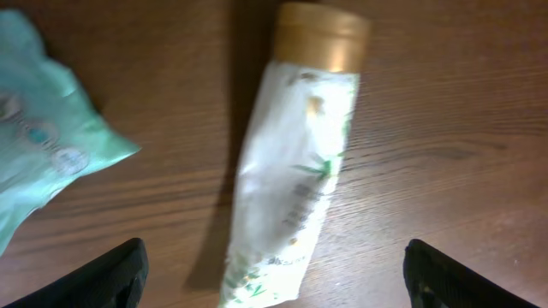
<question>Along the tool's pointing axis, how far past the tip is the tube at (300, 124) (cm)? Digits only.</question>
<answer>7.2</answer>
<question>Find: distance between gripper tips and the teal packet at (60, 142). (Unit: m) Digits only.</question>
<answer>0.120</answer>
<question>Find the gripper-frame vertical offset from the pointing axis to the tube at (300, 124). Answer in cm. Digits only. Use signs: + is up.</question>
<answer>2.2</answer>
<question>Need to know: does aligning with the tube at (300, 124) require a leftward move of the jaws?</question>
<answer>Nope</answer>
